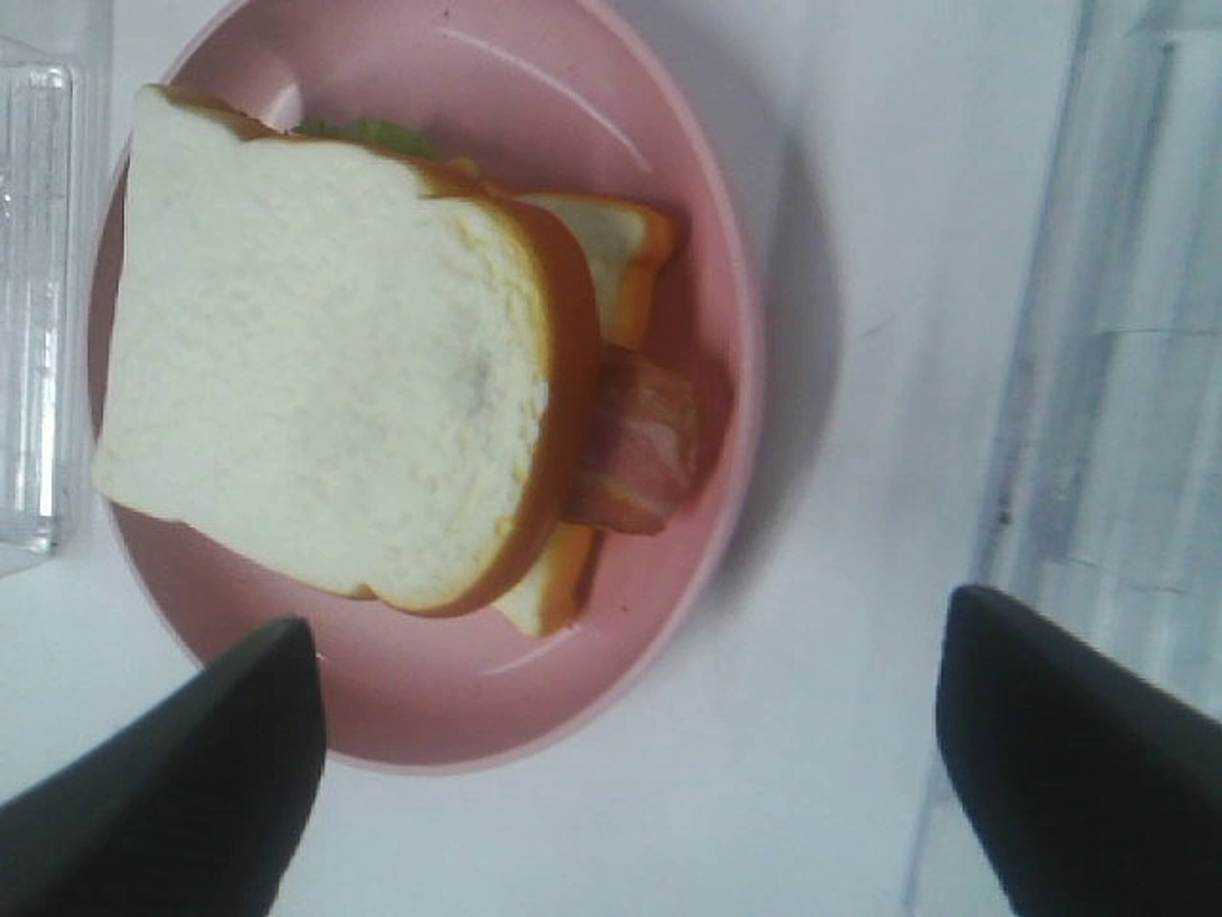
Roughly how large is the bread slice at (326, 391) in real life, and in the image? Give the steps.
Real size ≈ 10.1 cm
Edges: (277, 570), (393, 154)
Size in the image = sqrt((393 - 277)^2 + (570 - 154)^2) = 432 px
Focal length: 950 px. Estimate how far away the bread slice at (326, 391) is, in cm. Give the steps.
Distance = focal length * real size / size in the image = 950 * 10.1 / 432 = 22.2 cm
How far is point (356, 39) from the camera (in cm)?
26.0
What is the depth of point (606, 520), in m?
0.223
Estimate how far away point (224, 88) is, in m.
0.269
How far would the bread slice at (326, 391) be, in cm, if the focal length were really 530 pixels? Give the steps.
Distance = focal length * real size / size in the image = 530 * 10.1 / 432 = 12.4 cm
